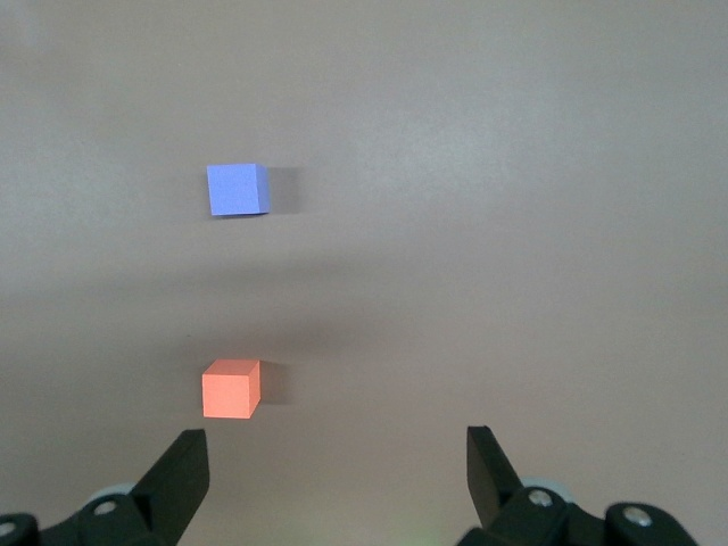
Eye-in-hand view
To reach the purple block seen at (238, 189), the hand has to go left.
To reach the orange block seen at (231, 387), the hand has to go left.
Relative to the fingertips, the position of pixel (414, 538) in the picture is lower.
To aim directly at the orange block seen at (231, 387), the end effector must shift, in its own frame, down.
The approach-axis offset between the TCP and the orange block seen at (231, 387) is 39.7 cm.
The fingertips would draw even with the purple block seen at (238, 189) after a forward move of 38.3 cm.
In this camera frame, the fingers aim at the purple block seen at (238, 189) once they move up.
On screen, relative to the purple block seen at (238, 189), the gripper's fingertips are lower.
